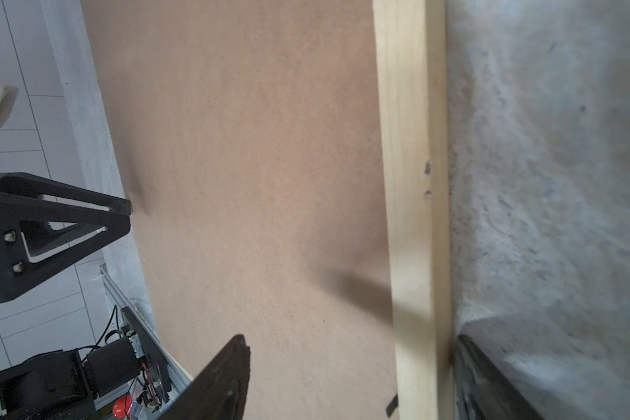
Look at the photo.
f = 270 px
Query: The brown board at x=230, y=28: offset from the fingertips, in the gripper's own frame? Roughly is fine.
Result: The gripper should go 6 centimetres to the left, 10 centimetres up and 9 centimetres forward.
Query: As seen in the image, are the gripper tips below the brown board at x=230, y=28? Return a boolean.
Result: True.
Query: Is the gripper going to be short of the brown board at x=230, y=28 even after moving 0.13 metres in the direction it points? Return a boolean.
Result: false
